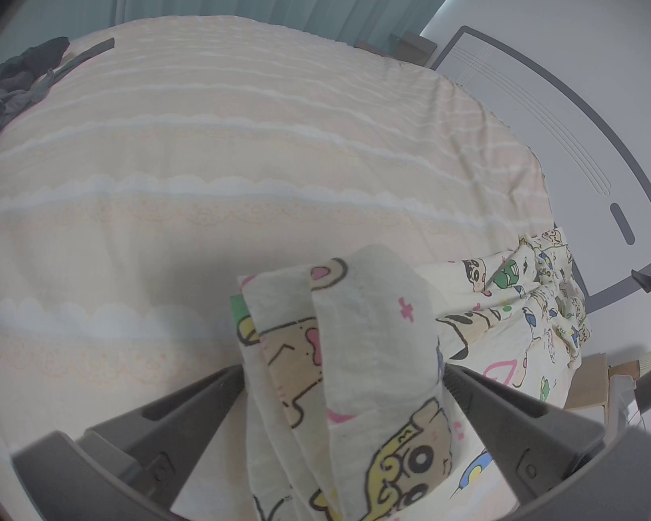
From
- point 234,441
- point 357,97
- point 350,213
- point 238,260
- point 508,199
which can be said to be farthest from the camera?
point 508,199

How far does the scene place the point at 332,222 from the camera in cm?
12.9

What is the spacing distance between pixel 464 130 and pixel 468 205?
1.229 ft

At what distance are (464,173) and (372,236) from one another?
0.271m

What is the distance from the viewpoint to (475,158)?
1.191 feet

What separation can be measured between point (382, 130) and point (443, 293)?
216 mm

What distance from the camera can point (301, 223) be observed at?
121 mm

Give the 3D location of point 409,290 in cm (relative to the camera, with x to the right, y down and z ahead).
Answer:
(2.7, 1.0, 6.2)

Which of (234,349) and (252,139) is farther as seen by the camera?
(252,139)

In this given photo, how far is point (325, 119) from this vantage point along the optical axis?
0.195m

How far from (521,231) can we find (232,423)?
0.475 m

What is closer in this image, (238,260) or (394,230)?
(238,260)

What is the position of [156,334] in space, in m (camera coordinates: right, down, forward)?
(-0.071, 0.029, 0.070)

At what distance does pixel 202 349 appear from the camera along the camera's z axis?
75mm

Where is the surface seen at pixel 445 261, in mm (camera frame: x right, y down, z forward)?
(95, 1, 148)

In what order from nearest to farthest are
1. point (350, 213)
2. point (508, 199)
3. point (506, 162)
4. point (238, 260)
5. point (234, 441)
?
point (234, 441) → point (238, 260) → point (350, 213) → point (508, 199) → point (506, 162)

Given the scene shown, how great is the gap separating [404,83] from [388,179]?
609 mm

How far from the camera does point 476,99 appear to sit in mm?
484

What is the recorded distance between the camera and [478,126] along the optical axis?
0.420 meters

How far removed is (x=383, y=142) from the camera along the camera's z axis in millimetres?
216

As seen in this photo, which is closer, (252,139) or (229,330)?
(229,330)

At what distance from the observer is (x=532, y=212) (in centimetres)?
34.3
